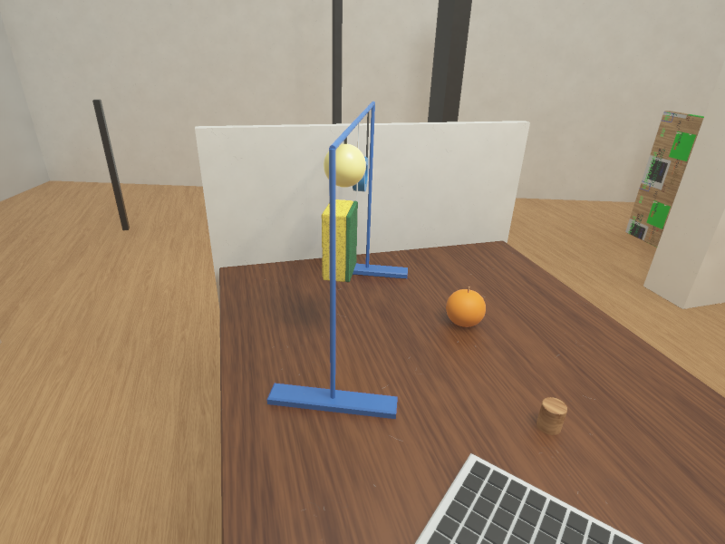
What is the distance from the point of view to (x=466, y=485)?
1.459ft

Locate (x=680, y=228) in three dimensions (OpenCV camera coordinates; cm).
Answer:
(139.8, -18.9, 196.7)

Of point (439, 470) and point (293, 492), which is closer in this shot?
point (293, 492)

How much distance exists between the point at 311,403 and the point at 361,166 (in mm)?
289

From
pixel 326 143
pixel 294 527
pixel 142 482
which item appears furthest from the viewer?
pixel 142 482

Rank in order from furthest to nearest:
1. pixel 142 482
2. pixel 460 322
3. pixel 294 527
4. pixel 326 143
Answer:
pixel 142 482, pixel 326 143, pixel 460 322, pixel 294 527

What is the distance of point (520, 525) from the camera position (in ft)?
1.342

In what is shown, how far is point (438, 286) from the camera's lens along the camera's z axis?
84.3cm

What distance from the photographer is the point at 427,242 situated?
998mm

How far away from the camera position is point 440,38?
2175 mm

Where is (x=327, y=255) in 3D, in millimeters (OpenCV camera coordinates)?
(-48, -23, 611)

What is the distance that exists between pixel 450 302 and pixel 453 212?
0.331 m

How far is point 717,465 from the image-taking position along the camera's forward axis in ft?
1.626

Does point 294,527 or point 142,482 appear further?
point 142,482

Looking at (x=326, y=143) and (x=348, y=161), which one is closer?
(x=348, y=161)

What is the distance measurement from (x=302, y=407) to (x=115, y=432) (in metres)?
1.016

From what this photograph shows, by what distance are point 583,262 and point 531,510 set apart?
225.4 cm

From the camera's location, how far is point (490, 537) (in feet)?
1.307

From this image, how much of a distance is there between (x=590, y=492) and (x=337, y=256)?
1.298 feet

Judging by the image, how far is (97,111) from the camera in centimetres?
231.5

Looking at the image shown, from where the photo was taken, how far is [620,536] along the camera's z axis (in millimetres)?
406

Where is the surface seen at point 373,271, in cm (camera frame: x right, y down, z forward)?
(2.2, -0.1, 86.8)

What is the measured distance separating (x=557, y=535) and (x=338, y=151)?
42.5cm
